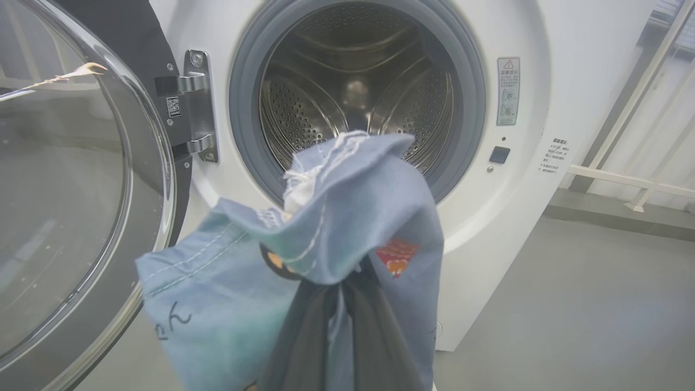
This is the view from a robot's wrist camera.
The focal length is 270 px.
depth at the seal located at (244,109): 33.1 cm
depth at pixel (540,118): 31.4 cm
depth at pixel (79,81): 17.8 cm
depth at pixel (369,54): 56.3 cm
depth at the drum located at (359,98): 65.2 cm
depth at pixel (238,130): 34.2 cm
